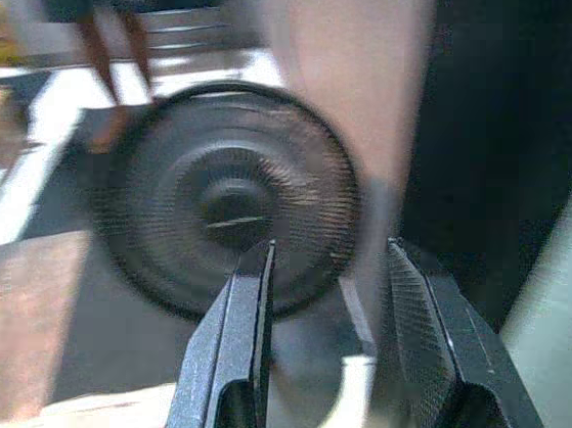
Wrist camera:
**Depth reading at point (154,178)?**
The depth is 0.501 m.

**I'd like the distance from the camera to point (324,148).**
It's about 0.485 m away.

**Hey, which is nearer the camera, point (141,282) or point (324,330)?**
That's point (141,282).

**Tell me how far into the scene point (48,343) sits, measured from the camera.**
Roughly 0.936 m.

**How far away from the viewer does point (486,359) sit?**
The camera is 0.070 m from point (486,359).

